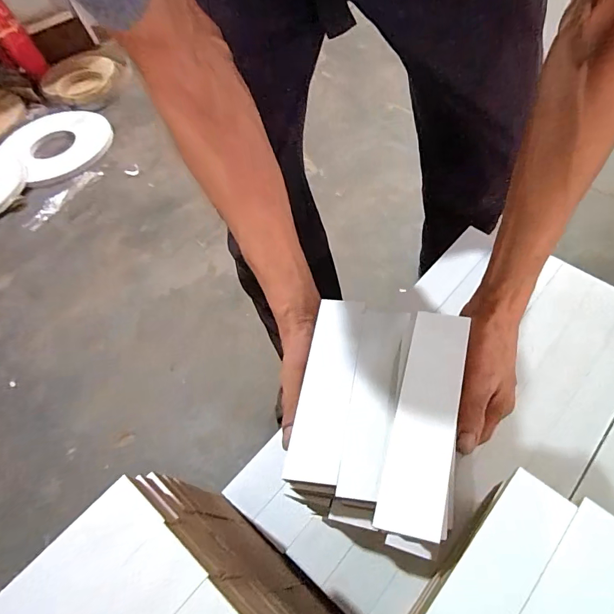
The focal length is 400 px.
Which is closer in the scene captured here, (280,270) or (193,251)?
(280,270)

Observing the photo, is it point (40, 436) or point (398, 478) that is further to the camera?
point (40, 436)

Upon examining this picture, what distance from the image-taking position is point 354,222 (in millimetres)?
1095

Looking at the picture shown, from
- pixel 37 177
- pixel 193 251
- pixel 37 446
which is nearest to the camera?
pixel 37 446

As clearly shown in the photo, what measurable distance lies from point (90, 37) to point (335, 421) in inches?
91.89

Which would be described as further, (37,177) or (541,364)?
(37,177)

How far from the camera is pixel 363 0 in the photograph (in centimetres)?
42.9

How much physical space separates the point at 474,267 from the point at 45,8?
2.557 metres

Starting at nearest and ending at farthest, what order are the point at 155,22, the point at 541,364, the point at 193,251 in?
the point at 155,22
the point at 541,364
the point at 193,251

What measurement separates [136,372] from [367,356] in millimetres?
807

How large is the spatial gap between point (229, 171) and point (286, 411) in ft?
0.677

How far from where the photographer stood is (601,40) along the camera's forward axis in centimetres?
25.9

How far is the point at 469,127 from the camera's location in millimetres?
492

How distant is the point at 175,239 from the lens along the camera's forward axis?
1175 mm

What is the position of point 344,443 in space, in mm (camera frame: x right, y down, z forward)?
(28, 98, 280)

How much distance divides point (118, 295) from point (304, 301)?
0.900 meters

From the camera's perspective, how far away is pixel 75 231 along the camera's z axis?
1324 mm

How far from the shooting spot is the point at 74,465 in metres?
0.879

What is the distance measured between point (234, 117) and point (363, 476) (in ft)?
1.011

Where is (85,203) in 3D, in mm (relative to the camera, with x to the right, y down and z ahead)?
(-638, -296, 1371)

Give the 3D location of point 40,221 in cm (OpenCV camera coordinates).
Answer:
(-77.3, -24.2, 139.6)

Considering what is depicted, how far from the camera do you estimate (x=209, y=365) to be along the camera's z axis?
3.169ft

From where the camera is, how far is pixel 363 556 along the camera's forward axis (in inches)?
13.64
